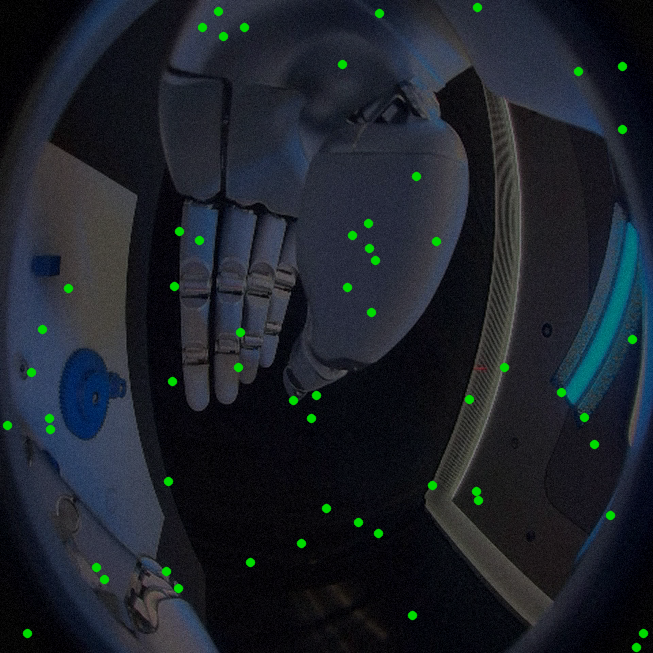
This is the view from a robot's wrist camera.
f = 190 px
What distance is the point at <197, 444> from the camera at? Around 564 millimeters.
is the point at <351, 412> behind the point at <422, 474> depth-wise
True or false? False.
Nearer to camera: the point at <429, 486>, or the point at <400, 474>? The point at <400, 474>.
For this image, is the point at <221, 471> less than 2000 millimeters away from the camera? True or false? True.
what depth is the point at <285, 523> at Around 776 millimeters.
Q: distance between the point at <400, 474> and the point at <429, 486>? Around 667 millimeters.
